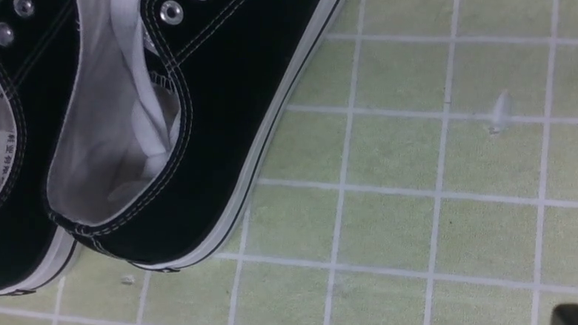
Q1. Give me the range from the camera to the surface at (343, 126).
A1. Roughly 35.2 centimeters.

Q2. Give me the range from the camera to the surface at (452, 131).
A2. Roughly 33.4 centimeters.

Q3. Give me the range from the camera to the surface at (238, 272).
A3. Roughly 34.8 centimeters.

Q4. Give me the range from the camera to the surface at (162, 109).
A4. Roughly 33.2 centimeters.

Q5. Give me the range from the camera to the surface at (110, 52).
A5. Roughly 32.0 centimeters.

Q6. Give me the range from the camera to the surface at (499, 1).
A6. Roughly 34.5 centimeters.

